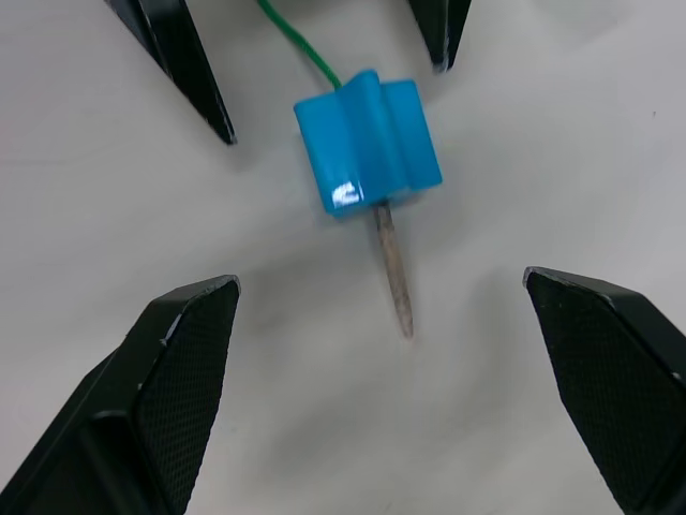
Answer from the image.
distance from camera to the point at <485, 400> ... 4.8 in
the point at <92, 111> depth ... 4.4 in
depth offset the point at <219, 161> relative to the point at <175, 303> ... 1.8 in
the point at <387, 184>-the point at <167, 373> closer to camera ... The point at <167, 373>
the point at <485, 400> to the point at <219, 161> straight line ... 4.0 in
